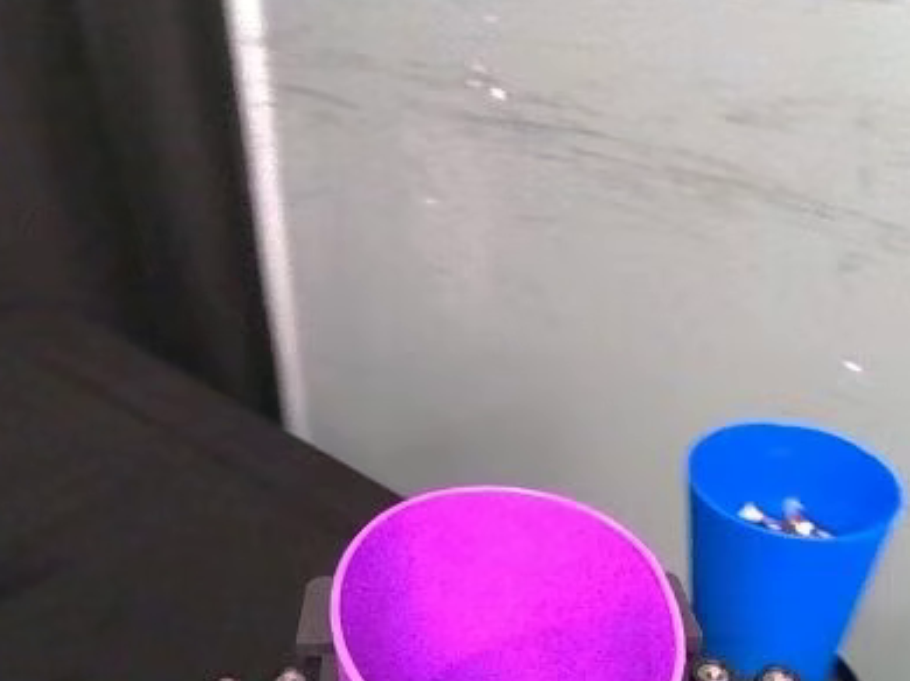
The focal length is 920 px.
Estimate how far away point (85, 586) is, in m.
0.499
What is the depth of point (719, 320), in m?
0.674
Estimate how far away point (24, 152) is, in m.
0.817
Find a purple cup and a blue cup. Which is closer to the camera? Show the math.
Purple cup: at (512, 654), depth ≈ 16.9 cm
Blue cup: at (787, 546), depth ≈ 26.1 cm
Depths: 16.9 < 26.1
Closer to the camera: purple cup
